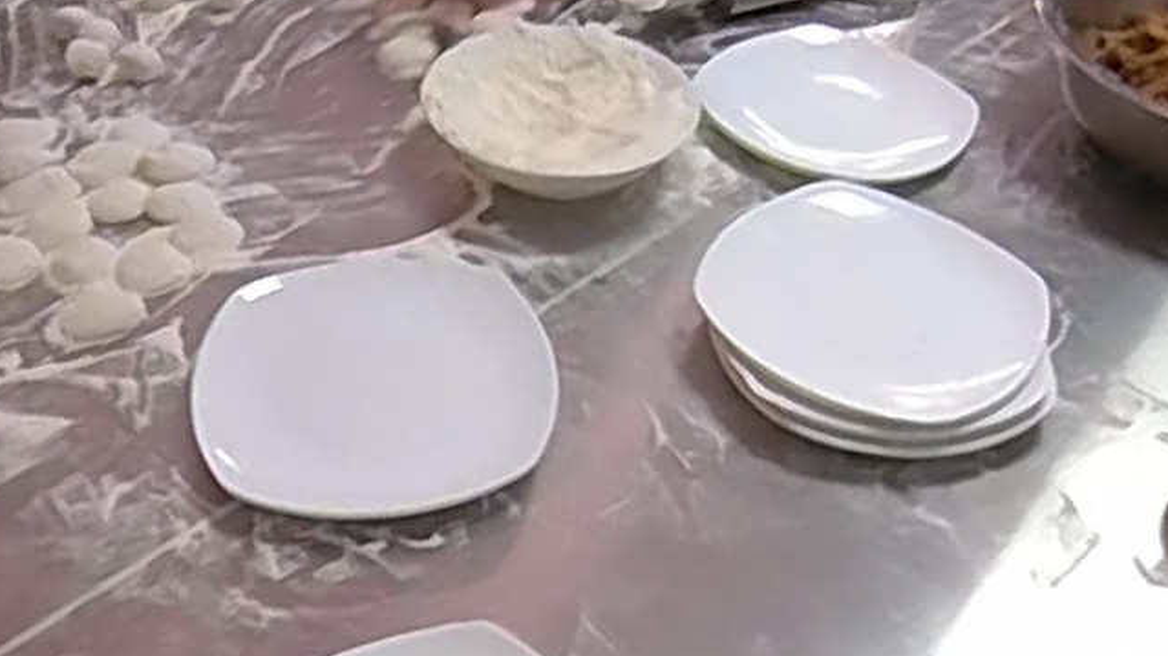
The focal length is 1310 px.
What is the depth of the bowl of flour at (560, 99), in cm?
85.2
